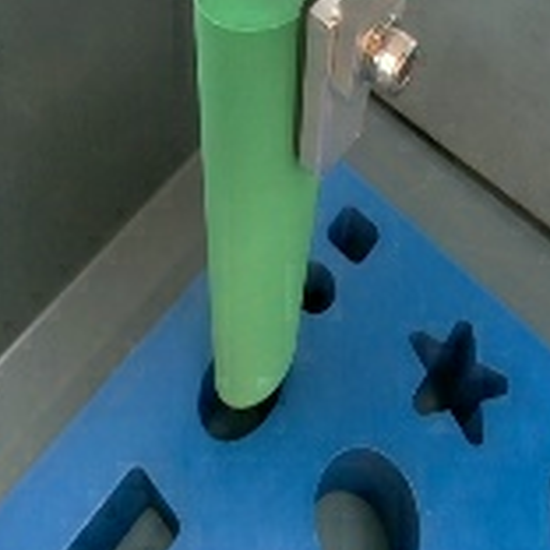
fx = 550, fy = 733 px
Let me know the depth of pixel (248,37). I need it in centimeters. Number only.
10.6
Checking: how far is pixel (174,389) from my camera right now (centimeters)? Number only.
24.7
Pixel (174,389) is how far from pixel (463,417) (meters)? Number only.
0.149
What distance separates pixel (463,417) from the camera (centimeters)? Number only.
29.1
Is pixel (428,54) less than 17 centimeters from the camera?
no
